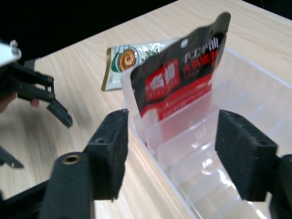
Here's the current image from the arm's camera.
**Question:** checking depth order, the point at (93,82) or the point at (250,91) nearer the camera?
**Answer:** the point at (250,91)

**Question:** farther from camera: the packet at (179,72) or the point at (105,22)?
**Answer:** the point at (105,22)

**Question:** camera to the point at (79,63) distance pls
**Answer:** 41.4cm

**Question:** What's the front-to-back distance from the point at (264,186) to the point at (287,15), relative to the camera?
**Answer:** 98.7cm

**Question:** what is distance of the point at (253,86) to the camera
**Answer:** 21.8cm

